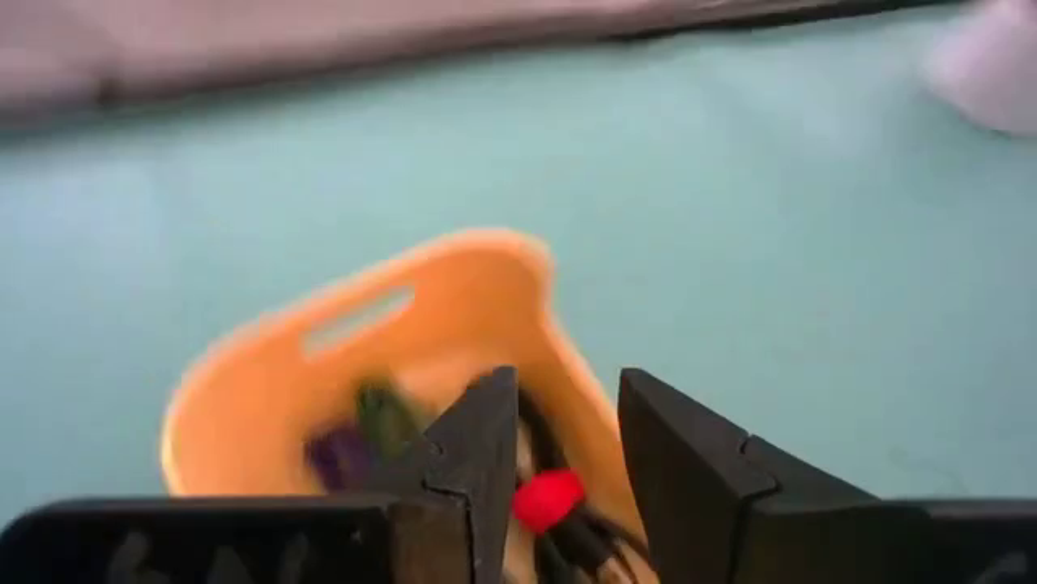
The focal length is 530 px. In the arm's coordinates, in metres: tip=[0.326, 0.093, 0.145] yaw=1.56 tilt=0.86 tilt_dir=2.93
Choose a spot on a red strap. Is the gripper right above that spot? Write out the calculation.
Red strap: at (548, 495)
Where the gripper would land: (475, 490)
Gap right in the picture ≈ 0.027 m
Gap up in the picture ≈ -0.005 m
Picture right, in the arm's axes = (cos(yaw), sin(yaw)) = (cos(1.56), sin(1.56)) = (0.011, 1.000)
Picture up, in the arm's axes = (-sin(yaw), cos(yaw)) = (-1.000, 0.011)
Move = gap right × picture right + gap up × picture up = 0.027 × (0.011, 1.000) + (-0.005) × (-1.000, 0.011) = (0.005, 0.027) m
New position = tip + move = (0.326, 0.093) + (0.005, 0.027) = (0.331, 0.120) m
Length of the move = √(0.005² + 0.027²) = 0.027 m
Lined up (within 0.02 m)? 0.027 ≥ 0.02, so no
